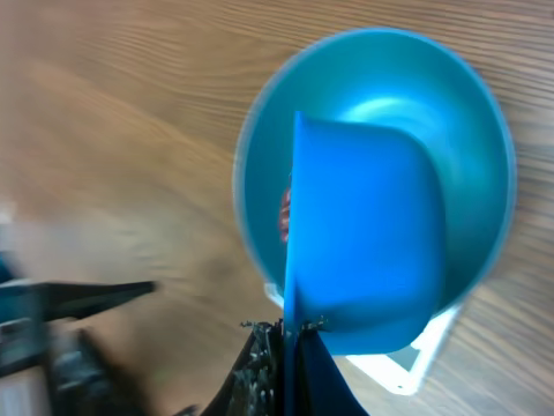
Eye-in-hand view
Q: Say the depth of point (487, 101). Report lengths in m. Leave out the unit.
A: 0.160
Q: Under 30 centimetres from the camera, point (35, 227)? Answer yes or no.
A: No
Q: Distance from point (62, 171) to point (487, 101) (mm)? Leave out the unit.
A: 673
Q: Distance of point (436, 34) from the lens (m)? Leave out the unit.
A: 0.271
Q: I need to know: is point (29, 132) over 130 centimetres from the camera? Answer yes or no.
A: No
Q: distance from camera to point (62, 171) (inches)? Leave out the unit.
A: 25.7
